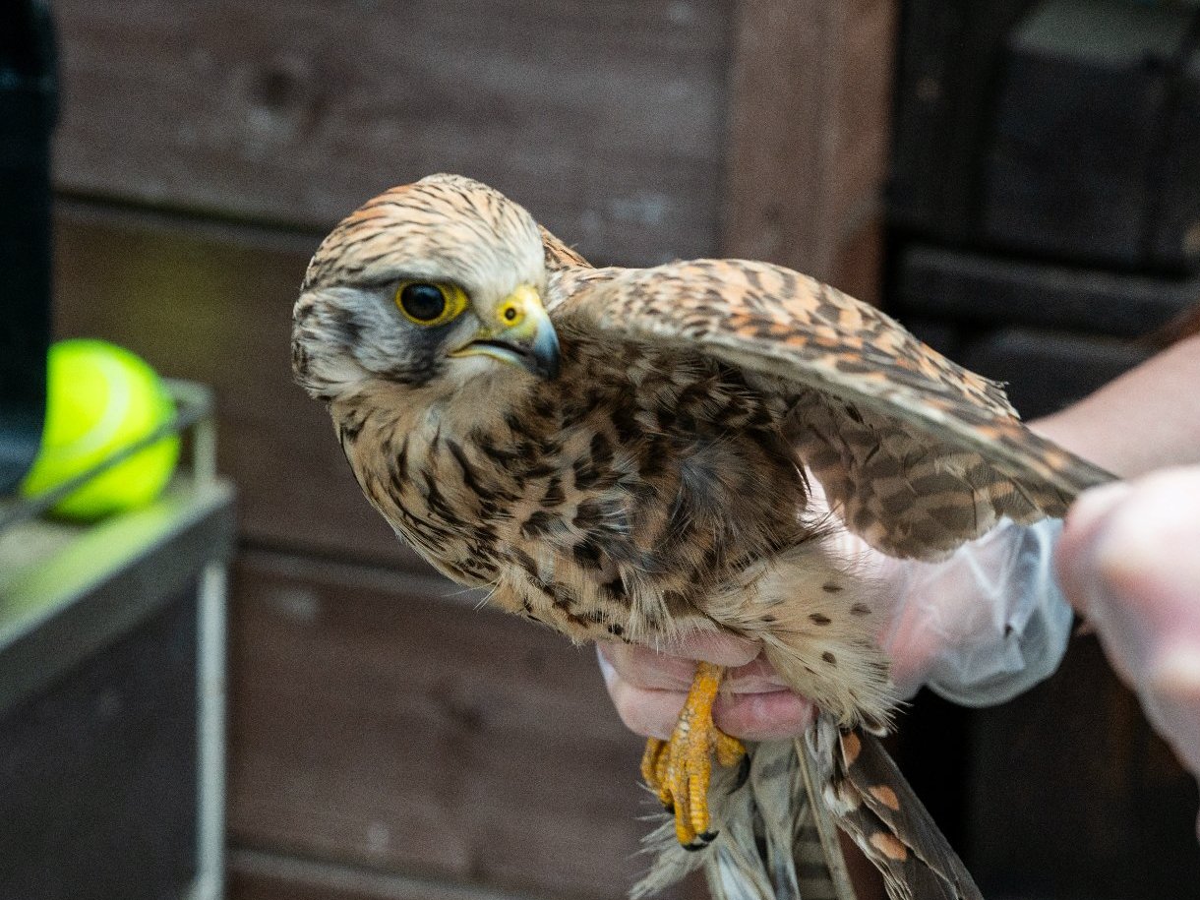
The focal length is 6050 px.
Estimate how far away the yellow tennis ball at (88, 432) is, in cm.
172.1
